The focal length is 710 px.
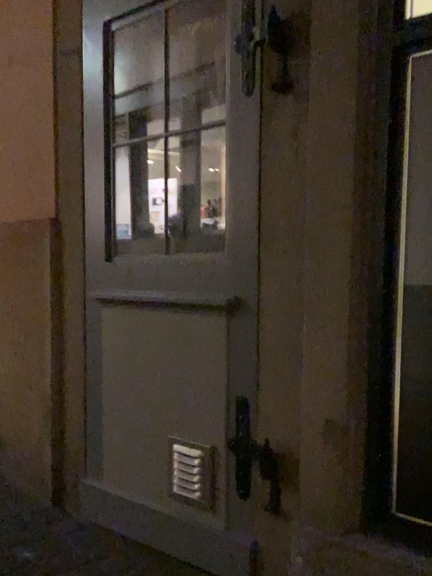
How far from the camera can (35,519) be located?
2.56 meters

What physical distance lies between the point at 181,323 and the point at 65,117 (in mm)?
986

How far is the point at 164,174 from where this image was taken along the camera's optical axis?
2319 millimetres

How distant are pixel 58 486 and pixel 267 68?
1.72m

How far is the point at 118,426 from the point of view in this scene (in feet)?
7.96

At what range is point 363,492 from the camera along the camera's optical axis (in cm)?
172

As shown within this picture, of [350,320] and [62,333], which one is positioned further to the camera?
[62,333]

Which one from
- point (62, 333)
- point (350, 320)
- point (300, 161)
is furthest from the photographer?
point (62, 333)

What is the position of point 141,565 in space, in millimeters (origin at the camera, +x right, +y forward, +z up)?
(-246, 2289, -912)

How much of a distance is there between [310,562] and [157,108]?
1.49 metres

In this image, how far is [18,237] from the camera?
291 cm

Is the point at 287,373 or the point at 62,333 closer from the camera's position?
the point at 287,373

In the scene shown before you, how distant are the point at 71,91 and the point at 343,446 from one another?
5.42 ft

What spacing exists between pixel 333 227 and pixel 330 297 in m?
0.17

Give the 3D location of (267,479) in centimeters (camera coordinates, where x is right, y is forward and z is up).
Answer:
(14, 194, -53)

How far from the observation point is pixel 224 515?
2.05 m

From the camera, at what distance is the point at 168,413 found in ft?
7.30

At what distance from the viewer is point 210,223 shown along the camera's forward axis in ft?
7.16

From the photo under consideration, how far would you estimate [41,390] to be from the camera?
2.77 metres

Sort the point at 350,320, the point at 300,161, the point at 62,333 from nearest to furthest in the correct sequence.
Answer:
the point at 350,320
the point at 300,161
the point at 62,333

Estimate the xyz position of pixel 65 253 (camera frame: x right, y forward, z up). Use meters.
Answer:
(-0.56, 2.67, 0.13)

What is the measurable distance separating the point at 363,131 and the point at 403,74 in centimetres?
16
